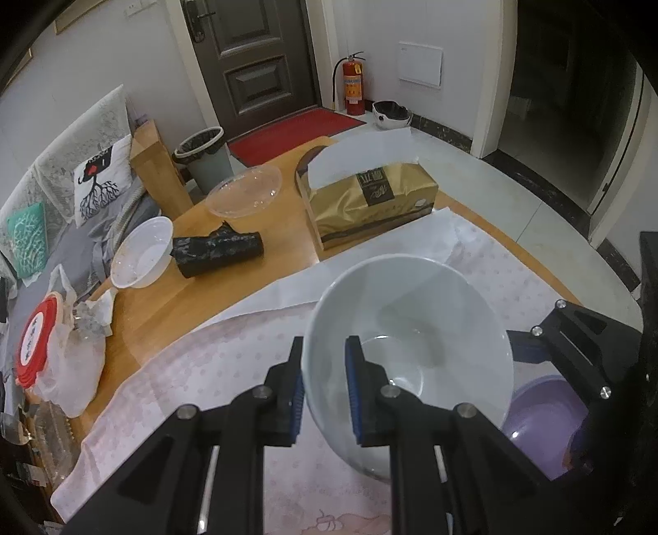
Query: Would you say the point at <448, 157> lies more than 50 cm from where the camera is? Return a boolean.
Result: True
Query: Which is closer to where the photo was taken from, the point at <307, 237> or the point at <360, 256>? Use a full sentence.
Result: Checking the point at <307, 237> against the point at <360, 256>, the one with less depth is the point at <360, 256>.
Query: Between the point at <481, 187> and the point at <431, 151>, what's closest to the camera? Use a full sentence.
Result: Of the point at <481, 187> and the point at <431, 151>, the camera is closer to the point at <481, 187>.
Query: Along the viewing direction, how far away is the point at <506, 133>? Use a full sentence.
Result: The estimated depth of the point at <506, 133> from the camera is 137.8 cm.
